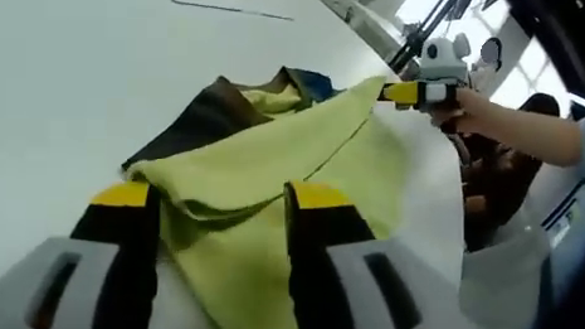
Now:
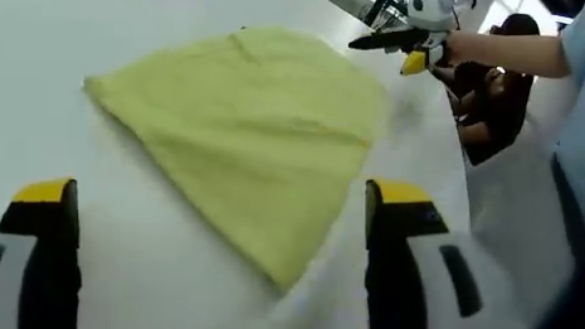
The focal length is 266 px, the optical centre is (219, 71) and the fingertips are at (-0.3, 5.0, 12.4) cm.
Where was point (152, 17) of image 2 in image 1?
[183, 33]
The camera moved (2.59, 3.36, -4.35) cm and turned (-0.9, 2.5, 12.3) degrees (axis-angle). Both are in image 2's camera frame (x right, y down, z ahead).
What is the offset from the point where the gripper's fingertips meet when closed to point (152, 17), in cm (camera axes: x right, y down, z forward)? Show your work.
Same point in image 1: (183, 33)
Lens distortion: too large to triangulate
Depth: about 32.8 cm
Right of the camera: about -8.5 cm
Down from the camera: about -7.0 cm
From the fingertips = (right, down, depth) - fingertips = (-8.5, -7.0, 32.8) - (-0.3, 5.0, 12.4) = (-8.2, -12.0, 20.4) cm
If I closed now, would that point be between the fingertips? no
